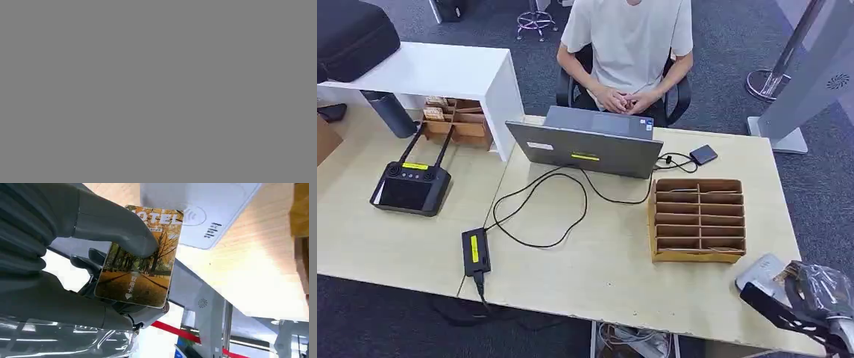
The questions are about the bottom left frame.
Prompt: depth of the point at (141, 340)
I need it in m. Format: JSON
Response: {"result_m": 3.39}

